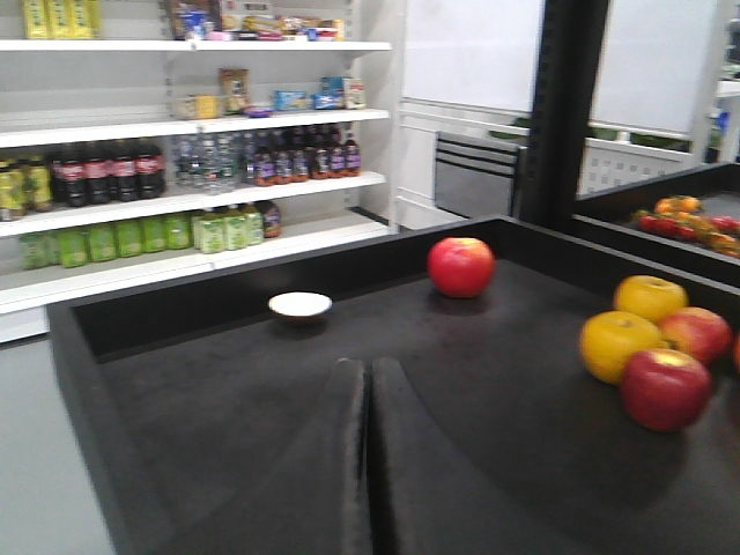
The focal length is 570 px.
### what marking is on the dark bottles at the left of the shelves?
They have red labels with white lettering.

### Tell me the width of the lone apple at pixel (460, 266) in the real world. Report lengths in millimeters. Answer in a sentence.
I'd say 96 millimeters.

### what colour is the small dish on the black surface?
The small dish is white.

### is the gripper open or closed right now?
Closed, or very nearly so.

